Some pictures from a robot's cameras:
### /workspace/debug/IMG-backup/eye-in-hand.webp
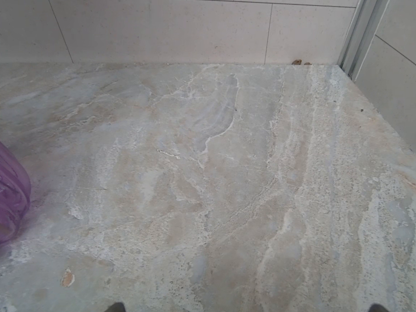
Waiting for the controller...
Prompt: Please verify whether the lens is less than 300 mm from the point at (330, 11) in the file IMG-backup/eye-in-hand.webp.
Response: no

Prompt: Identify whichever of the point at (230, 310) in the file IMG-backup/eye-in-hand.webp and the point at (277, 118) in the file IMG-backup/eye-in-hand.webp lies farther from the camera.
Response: the point at (277, 118) in the file IMG-backup/eye-in-hand.webp

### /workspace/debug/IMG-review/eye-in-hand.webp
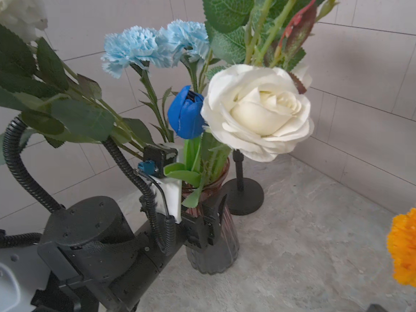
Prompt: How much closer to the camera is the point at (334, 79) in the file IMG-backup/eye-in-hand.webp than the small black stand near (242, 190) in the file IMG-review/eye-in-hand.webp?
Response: 234 mm

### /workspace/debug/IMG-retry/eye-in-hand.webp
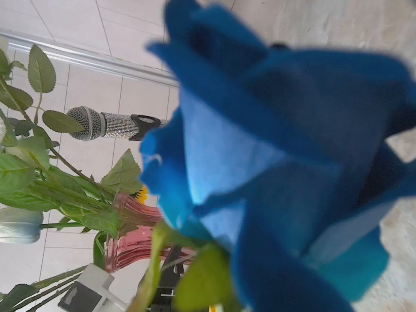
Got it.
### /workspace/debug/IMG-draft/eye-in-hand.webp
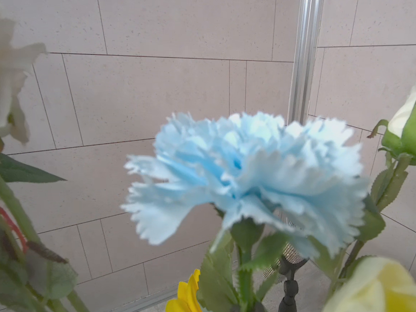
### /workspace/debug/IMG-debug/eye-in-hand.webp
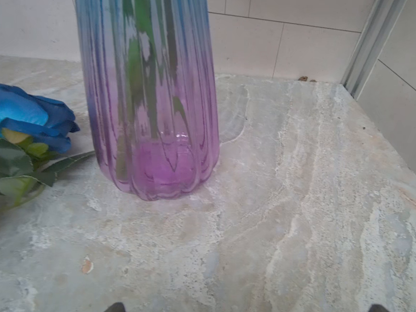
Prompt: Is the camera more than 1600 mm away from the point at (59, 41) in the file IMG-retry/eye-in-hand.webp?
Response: no

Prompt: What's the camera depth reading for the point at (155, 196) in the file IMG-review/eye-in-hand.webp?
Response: approx. 315 mm

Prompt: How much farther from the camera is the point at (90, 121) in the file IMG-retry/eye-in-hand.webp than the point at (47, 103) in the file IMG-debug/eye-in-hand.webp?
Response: 179 mm

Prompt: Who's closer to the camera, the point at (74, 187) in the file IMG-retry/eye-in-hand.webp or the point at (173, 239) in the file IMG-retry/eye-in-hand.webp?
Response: the point at (173, 239) in the file IMG-retry/eye-in-hand.webp

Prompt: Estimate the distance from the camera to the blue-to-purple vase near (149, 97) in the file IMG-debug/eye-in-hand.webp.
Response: approx. 177 mm

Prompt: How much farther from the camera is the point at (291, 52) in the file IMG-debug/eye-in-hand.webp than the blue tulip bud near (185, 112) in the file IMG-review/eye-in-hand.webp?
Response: 204 mm

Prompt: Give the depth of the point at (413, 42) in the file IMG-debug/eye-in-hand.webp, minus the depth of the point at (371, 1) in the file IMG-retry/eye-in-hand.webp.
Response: 99 mm

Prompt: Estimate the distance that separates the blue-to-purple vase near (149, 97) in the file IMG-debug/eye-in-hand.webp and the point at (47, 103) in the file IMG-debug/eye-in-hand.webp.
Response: approx. 113 mm

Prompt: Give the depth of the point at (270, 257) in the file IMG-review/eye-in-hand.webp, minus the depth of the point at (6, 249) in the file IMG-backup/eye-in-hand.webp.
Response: 267 mm

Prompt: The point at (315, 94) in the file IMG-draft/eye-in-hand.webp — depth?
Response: approx. 522 mm

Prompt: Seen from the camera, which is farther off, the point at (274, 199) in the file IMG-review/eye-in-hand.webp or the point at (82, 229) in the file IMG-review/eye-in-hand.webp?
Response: the point at (274, 199) in the file IMG-review/eye-in-hand.webp

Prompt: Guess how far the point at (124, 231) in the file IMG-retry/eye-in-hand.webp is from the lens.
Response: approx. 309 mm

